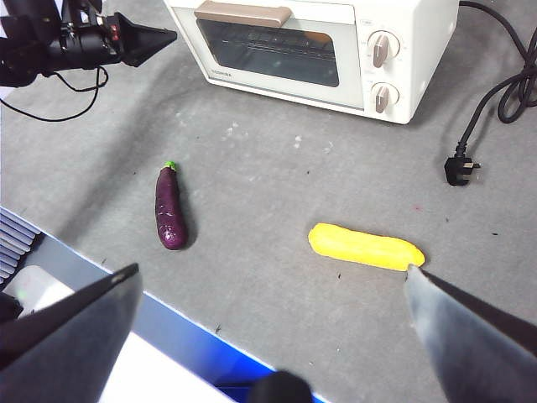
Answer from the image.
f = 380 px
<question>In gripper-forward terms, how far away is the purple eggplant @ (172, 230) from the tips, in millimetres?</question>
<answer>about 351 mm</answer>
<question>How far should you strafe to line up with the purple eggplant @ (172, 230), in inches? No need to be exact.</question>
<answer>left: 5 in</answer>
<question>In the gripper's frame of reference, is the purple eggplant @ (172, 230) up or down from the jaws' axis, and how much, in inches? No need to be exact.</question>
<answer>down: 6 in</answer>
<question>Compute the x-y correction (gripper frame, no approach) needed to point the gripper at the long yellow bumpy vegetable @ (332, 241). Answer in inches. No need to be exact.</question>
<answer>right: 3 in, then down: 5 in</answer>
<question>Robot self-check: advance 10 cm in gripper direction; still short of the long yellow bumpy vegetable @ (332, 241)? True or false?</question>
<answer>true</answer>
